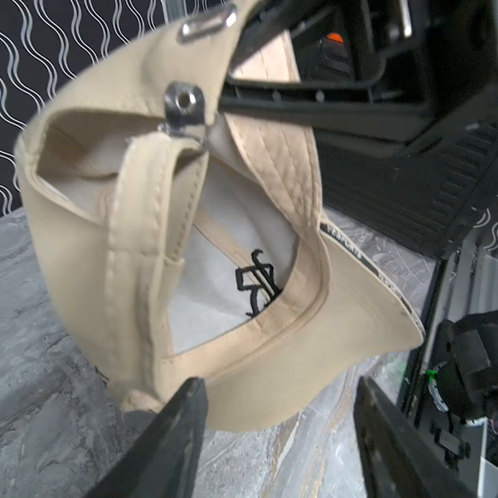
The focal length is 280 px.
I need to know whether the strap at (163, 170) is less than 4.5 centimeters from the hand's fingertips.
nope
